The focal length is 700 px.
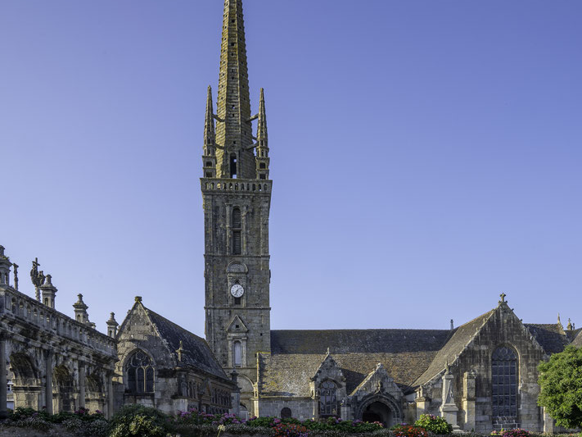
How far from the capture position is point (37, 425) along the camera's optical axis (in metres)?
21.6

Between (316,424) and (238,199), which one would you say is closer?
(316,424)

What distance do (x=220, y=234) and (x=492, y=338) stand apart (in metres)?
22.7

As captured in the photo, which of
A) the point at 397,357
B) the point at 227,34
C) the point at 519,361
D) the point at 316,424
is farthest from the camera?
the point at 227,34

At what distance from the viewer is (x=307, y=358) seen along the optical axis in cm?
5000

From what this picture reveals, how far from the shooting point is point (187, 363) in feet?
109

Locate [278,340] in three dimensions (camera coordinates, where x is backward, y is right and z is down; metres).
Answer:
(-54.00, -0.95, 9.49)

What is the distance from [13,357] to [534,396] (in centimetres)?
3170

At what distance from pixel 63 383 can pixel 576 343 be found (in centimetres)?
3723

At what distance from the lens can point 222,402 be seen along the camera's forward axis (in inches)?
1628

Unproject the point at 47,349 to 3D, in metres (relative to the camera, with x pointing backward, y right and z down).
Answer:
(-23.78, -8.29, 4.46)

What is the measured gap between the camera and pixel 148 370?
32854mm

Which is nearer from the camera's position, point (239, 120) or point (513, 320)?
point (513, 320)

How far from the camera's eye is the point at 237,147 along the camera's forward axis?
57604mm

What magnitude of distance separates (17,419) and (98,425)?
3.16 meters

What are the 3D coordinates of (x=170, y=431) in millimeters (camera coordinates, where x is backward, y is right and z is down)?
(-24881, -4307, 7622)

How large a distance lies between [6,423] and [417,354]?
114 feet

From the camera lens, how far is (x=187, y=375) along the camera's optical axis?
32.7 metres

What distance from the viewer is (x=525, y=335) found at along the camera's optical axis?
4286 centimetres

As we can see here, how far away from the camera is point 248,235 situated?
54983 millimetres

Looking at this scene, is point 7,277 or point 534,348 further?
point 534,348

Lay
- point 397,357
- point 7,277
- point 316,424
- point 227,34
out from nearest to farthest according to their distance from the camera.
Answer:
point 7,277 < point 316,424 < point 397,357 < point 227,34

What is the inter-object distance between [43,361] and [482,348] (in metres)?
27.6
